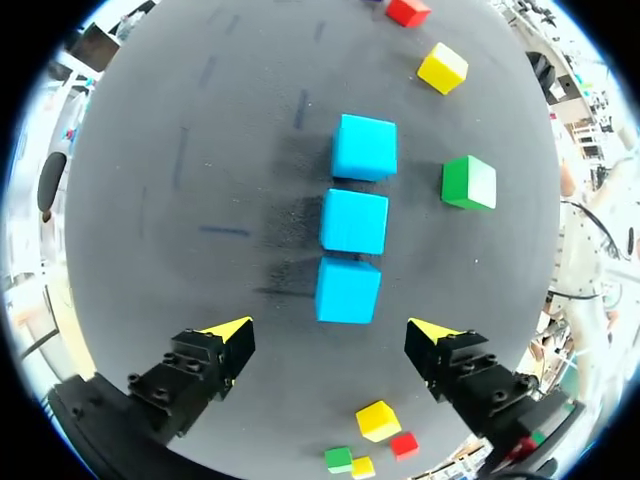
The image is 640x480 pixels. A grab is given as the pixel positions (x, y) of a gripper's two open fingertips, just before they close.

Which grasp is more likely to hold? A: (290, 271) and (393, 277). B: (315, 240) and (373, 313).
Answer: A

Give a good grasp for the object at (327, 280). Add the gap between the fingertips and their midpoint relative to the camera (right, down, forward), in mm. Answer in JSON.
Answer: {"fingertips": [[299, 278], [382, 286]], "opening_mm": 54, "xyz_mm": [8, 24, 129]}

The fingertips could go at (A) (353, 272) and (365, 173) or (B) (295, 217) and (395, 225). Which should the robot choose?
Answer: B

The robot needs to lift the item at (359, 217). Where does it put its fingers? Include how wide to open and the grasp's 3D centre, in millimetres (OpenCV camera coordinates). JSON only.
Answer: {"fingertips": [[302, 218], [389, 224]], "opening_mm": 53, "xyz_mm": [11, -14, 124]}

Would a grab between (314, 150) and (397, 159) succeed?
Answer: Yes

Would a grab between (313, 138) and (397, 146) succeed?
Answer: Yes

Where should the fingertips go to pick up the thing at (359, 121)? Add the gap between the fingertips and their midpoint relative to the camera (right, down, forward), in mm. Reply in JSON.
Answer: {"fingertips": [[310, 160], [399, 155]], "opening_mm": 57, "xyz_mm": [17, -54, 120]}

